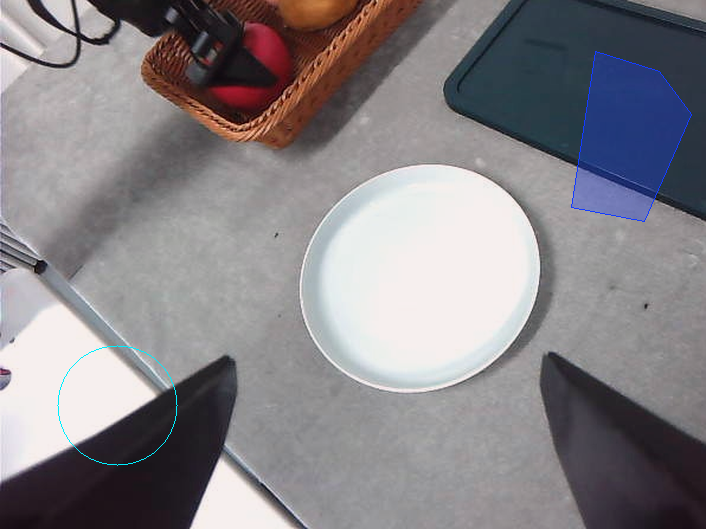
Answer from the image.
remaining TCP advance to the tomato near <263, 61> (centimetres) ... 40
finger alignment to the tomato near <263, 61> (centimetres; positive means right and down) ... [-11, -5]
